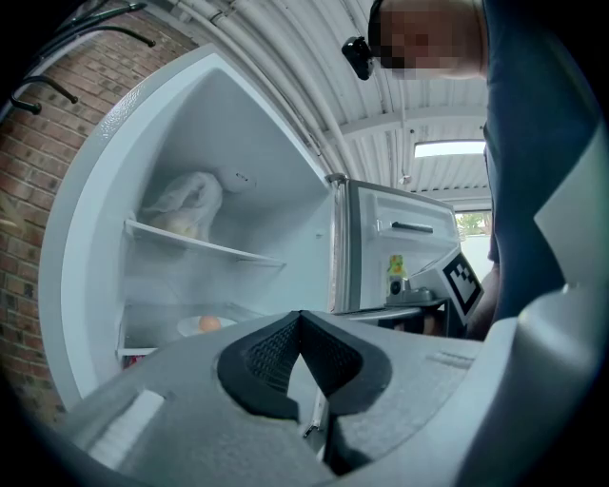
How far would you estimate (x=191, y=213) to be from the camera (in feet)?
1.01

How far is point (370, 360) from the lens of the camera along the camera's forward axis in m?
0.05

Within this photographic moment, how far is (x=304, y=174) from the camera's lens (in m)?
0.37

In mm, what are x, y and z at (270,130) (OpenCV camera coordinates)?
(-66, -218, 236)

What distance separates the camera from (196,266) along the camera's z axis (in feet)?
1.50

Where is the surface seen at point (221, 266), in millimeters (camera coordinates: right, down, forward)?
(-349, 104, 547)

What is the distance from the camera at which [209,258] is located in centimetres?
50.7

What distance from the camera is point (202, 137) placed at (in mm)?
224

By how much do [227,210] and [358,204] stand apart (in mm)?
497

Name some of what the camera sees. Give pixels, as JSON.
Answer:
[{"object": "plate", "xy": [192, 326]}]

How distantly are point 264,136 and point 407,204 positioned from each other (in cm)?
45.3

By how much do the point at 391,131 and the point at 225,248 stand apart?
2.35 metres

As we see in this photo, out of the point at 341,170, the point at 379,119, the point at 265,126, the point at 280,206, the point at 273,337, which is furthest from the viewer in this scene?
the point at 341,170

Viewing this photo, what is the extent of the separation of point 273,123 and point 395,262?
403 millimetres

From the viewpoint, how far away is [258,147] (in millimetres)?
274

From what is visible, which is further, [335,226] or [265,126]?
[335,226]

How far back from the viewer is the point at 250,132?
23.5cm

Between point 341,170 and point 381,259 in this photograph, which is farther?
point 341,170
